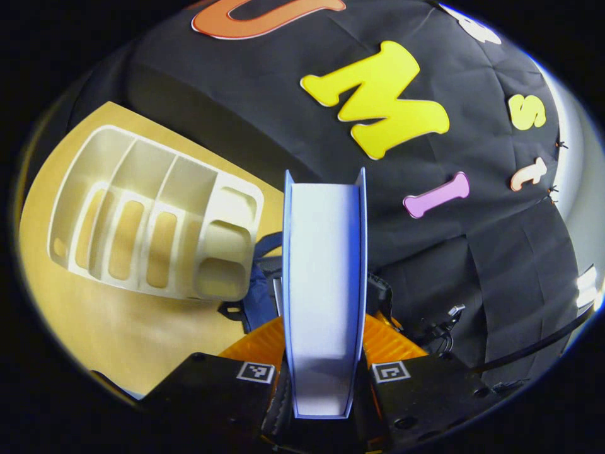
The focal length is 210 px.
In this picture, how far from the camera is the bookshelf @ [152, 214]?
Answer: The bookshelf @ [152, 214] sits about 33.7 centimetres away.
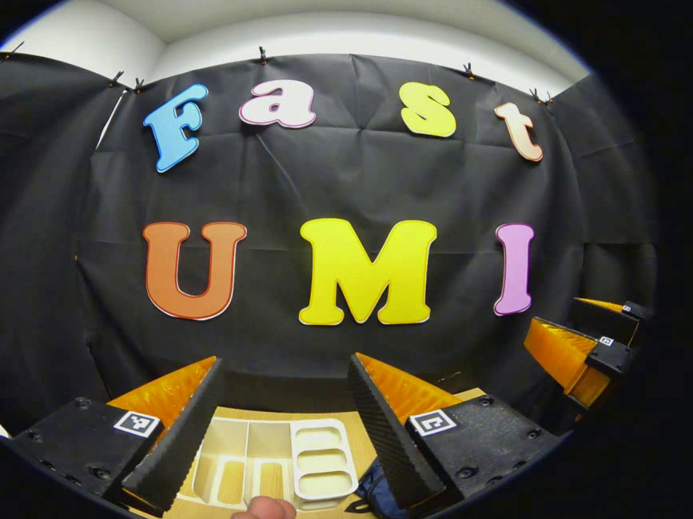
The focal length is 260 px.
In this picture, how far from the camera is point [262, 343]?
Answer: Point [262, 343] sits about 54.3 centimetres away.
